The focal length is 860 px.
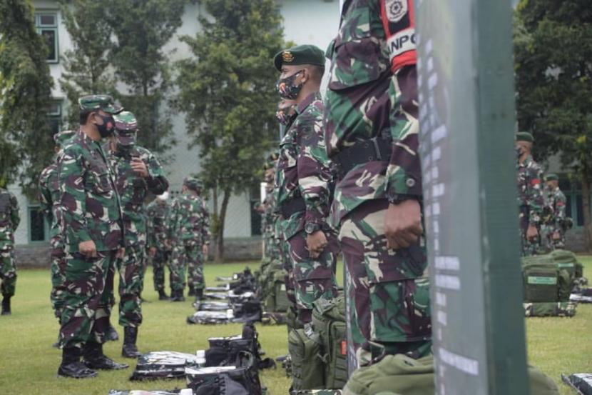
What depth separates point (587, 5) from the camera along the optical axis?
31797 mm

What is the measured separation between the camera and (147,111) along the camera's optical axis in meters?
32.2

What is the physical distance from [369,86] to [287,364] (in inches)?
141

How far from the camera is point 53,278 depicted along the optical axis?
9234 mm

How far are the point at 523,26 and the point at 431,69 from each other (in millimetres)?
31440

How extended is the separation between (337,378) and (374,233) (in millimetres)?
2108

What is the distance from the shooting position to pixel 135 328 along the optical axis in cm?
820

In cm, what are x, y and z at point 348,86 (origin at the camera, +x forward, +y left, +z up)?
(345, -21, 44)

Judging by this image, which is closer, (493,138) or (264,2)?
(493,138)

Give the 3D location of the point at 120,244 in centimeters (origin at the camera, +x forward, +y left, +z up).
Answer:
(723, 147, -39)

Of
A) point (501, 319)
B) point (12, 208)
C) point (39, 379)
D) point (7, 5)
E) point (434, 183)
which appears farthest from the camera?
point (7, 5)

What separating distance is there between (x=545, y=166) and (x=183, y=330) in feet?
80.0

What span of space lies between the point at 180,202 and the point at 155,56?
18.3 m

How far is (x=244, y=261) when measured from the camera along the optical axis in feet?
109

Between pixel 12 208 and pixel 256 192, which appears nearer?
pixel 12 208

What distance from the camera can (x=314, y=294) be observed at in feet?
20.1

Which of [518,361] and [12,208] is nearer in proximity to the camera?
[518,361]

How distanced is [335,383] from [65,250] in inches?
112

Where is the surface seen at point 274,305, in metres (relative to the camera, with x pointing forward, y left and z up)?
(11.38, 0.28, -1.42)

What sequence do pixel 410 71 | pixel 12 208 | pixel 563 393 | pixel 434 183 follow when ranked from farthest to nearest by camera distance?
pixel 12 208 > pixel 563 393 > pixel 410 71 > pixel 434 183

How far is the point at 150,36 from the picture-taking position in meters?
32.6

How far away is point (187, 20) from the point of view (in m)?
34.6

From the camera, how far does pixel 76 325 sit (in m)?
6.93
